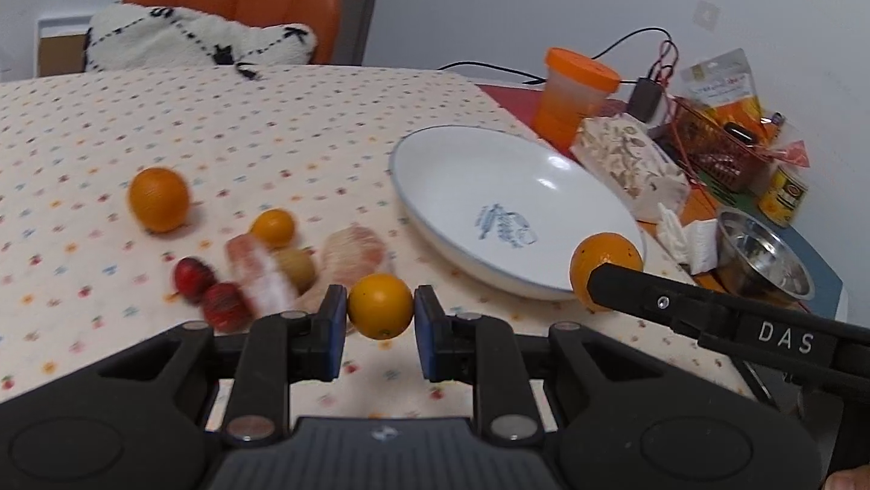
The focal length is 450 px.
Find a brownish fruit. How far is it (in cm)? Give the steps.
Location: (295, 266)
Endpoints: (286, 249), (312, 286)
Apparent size = √((312 − 286)² + (286 − 249)²) = 45 px
Real size ≈ 2.5 cm
Distance = focal length × real size ÷ apparent size = 450 × 2.5 ÷ 45 = 25.0 cm
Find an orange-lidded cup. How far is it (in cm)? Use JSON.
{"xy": [573, 101], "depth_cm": 50.6}
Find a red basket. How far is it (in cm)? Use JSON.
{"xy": [714, 143], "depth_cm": 61.2}
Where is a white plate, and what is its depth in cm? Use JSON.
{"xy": [436, 173], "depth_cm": 36.3}
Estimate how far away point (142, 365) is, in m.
0.079
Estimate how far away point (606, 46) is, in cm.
92.0
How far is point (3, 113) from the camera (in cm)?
32.1
